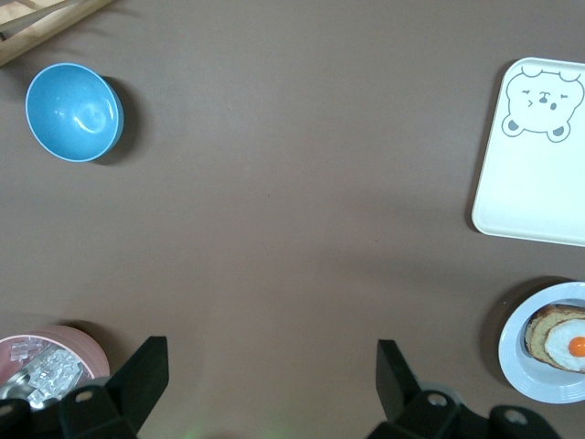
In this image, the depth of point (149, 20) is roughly 20.3 inches.
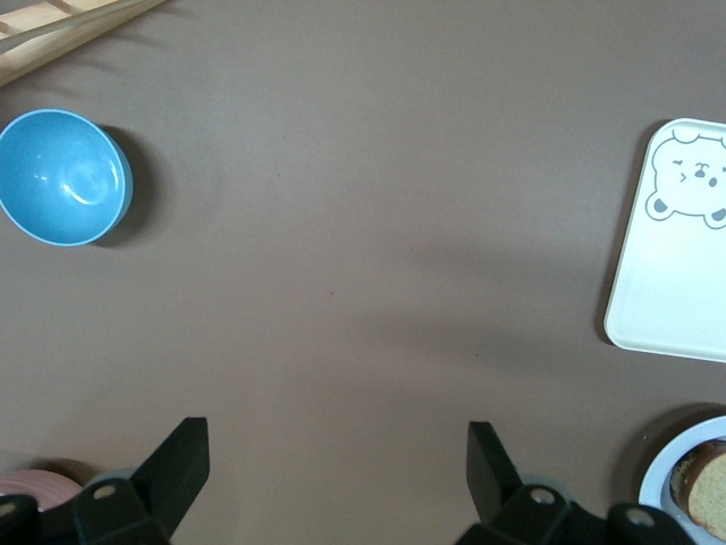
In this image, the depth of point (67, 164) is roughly 18.4 inches.
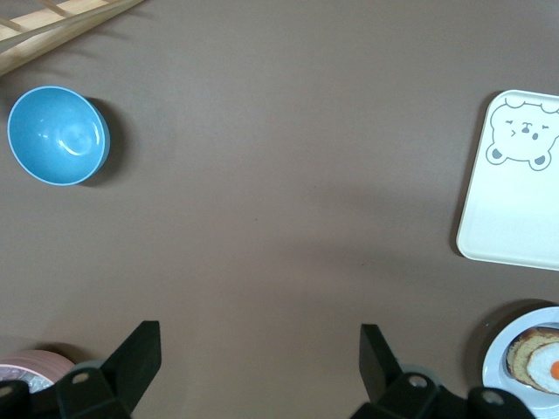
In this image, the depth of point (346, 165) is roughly 20.6 inches.
